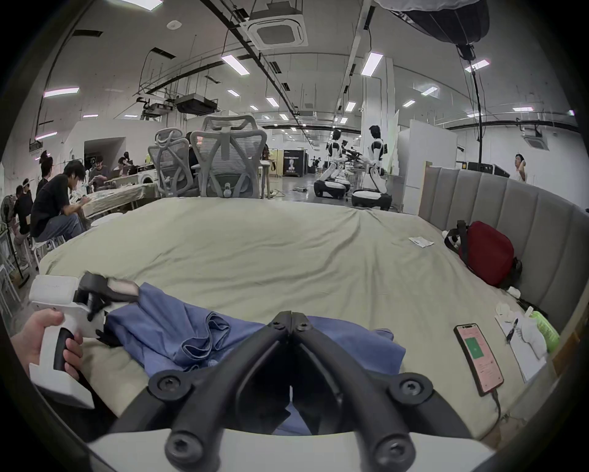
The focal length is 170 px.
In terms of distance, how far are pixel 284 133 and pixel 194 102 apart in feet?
13.027

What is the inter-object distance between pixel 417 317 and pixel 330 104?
327.50 inches

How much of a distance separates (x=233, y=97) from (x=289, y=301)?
27.175ft

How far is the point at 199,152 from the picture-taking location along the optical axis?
3.215ft

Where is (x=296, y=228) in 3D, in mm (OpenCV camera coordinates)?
(7, -28, 651)

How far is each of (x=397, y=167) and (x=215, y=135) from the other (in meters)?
3.326

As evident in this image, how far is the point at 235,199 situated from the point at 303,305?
937mm

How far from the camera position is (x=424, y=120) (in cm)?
443.7

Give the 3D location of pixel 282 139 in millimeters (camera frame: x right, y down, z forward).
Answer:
(-533, -4194, 6843)

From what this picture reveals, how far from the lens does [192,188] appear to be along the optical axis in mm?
1672

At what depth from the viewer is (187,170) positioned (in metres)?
1.513

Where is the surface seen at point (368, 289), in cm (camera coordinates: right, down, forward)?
(16.0, 11.4, 34.4)

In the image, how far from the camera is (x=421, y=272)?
39.3cm

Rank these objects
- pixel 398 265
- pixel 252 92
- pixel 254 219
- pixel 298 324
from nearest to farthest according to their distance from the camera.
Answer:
pixel 298 324, pixel 398 265, pixel 254 219, pixel 252 92

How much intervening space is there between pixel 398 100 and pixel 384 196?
16.413 ft

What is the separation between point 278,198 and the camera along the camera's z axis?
353.9 cm

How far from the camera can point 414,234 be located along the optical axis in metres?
0.659

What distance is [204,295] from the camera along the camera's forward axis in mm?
299

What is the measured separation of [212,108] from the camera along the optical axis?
5231mm

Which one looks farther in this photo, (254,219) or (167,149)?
(167,149)

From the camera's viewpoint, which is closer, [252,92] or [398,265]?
[398,265]

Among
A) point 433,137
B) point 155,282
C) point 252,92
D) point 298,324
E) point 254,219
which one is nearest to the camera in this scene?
point 298,324

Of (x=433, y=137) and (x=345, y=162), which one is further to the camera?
(x=345, y=162)
